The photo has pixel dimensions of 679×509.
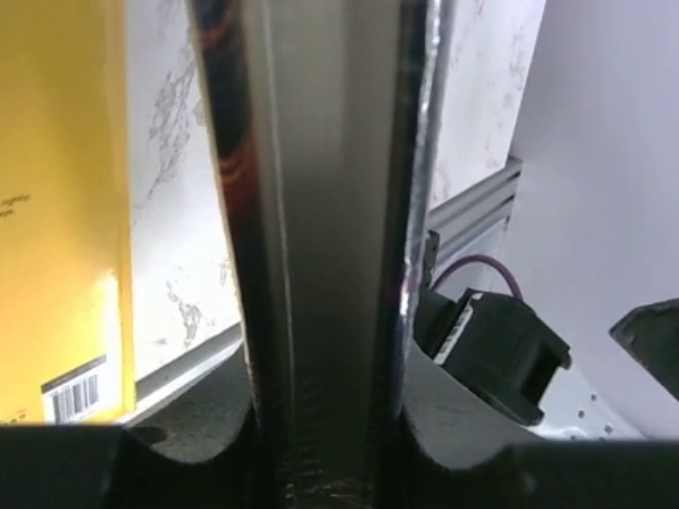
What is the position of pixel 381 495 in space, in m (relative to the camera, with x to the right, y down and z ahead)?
(0.005, 0.031, 0.080)

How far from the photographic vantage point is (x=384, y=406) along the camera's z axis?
0.070 metres

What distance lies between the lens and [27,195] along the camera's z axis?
218 mm

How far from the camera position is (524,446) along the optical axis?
0.038 meters

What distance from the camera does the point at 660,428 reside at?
739 mm

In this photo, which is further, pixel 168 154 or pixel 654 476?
pixel 168 154

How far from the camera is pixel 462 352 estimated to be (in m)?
0.421

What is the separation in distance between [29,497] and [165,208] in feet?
0.888

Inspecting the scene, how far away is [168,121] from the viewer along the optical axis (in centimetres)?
27.7

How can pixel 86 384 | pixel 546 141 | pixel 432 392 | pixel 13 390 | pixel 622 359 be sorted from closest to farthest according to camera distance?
pixel 432 392 < pixel 13 390 < pixel 86 384 < pixel 546 141 < pixel 622 359

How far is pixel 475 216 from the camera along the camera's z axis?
0.657 meters

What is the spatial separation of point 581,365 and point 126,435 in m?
0.795

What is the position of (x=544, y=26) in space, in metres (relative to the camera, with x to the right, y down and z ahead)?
(0.213, -0.237, 0.638)

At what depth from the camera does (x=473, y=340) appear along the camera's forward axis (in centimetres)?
42.3

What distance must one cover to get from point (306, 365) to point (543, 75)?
0.667 metres

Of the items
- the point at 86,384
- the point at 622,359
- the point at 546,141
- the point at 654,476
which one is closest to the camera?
the point at 654,476

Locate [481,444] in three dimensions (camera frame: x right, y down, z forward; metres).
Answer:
(0.016, 0.022, 0.072)

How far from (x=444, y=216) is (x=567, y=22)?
0.241 meters

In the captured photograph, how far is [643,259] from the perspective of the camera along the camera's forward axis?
0.675 m

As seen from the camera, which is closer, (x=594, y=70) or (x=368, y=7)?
(x=368, y=7)

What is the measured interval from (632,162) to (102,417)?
1.875 feet

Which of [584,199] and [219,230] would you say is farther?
[584,199]

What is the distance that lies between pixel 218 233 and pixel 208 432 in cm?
26.2
